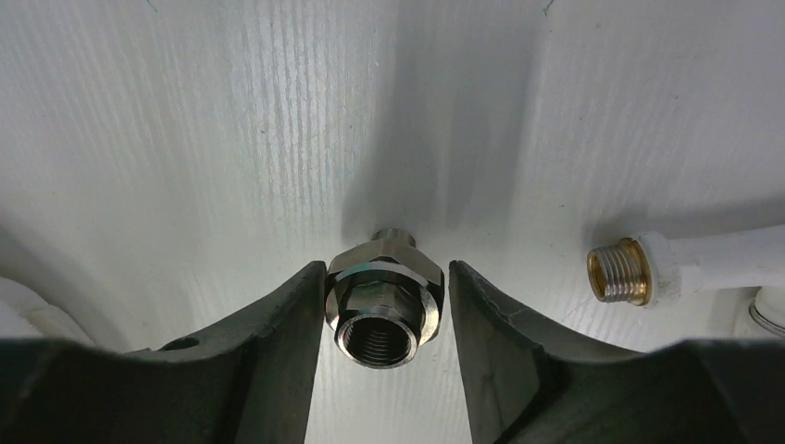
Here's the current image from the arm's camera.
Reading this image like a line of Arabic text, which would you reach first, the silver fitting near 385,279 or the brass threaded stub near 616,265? The brass threaded stub
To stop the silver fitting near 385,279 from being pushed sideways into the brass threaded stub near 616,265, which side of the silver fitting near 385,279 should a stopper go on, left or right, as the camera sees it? Right
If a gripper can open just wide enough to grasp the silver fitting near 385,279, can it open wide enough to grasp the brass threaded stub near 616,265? Yes
